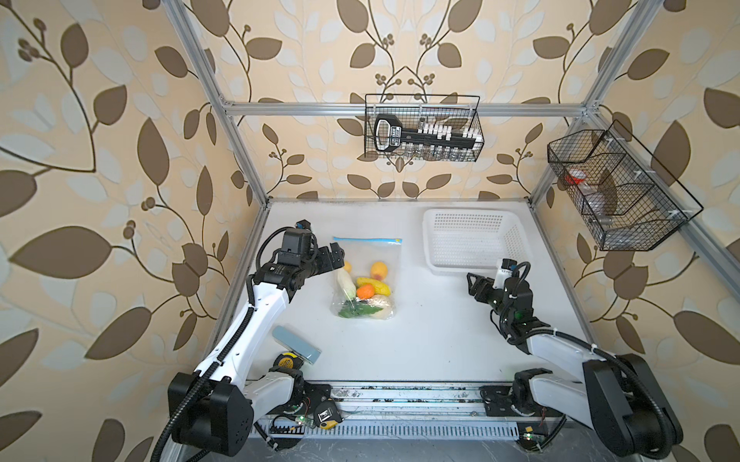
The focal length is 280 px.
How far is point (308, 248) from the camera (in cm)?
63.8
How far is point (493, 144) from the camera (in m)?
1.058
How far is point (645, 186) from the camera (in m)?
0.703
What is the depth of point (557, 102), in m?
0.931
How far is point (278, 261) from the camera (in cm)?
61.1
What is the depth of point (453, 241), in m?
1.097
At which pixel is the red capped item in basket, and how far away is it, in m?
(578, 176), 0.820 m
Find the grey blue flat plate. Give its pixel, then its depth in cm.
(293, 342), 85.4 cm
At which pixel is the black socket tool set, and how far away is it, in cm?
(390, 134), 85.6 cm
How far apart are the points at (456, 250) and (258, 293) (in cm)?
74.9
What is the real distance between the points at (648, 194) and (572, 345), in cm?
46.0
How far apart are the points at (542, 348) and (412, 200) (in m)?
0.795
